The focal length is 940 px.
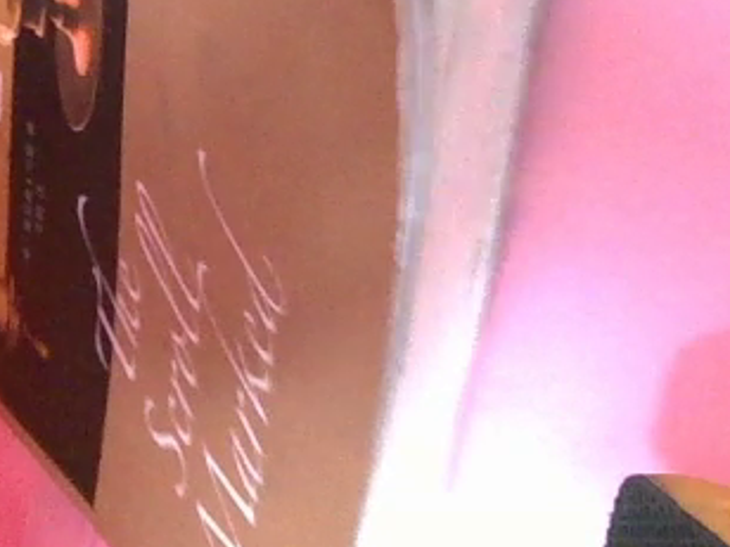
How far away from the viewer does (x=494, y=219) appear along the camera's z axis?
11.3 centimetres

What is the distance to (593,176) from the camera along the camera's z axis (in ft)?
0.344

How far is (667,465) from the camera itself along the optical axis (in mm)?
105

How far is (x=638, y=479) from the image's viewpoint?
9.6 centimetres

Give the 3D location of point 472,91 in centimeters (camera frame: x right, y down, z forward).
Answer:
(1.2, -2.1, 10.6)

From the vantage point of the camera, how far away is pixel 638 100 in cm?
10.0

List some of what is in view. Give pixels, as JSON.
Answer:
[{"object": "brown book", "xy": [197, 98]}]

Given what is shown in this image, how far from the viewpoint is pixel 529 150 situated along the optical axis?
0.357 ft

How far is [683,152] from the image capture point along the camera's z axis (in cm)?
9.9

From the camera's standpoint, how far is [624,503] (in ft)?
0.320

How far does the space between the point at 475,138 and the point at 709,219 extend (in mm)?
26

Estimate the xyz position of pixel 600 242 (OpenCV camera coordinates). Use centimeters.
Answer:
(2.5, -0.4, 10.6)
